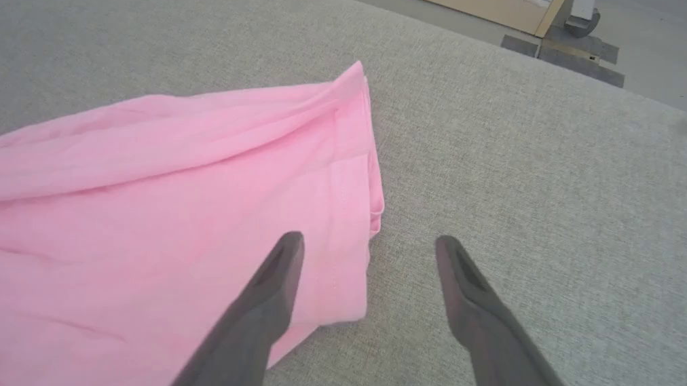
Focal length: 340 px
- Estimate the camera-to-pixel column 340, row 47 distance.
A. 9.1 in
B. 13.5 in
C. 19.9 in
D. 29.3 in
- A. 9.1 in
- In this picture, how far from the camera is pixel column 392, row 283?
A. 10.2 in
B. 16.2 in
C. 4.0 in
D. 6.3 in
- D. 6.3 in
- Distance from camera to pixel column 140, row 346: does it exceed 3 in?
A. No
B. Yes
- B. Yes
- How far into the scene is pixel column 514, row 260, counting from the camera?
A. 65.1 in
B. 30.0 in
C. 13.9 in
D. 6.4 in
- D. 6.4 in
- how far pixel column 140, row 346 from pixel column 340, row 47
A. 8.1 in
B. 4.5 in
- A. 8.1 in
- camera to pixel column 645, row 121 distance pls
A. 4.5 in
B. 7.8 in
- B. 7.8 in
